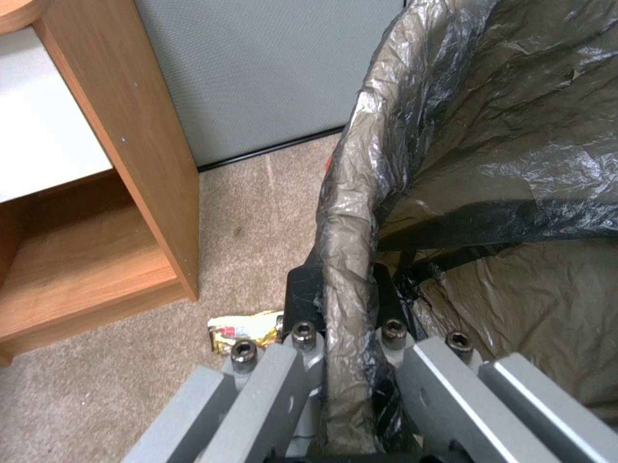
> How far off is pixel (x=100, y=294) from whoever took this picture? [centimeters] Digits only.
63.7
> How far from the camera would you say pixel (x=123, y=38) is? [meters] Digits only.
0.529
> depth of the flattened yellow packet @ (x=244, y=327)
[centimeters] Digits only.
61.5
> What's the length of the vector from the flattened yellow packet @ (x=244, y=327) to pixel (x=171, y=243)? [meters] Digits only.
0.185
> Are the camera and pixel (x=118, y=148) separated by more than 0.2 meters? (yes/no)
Yes.
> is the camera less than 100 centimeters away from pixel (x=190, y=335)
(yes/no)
Yes.
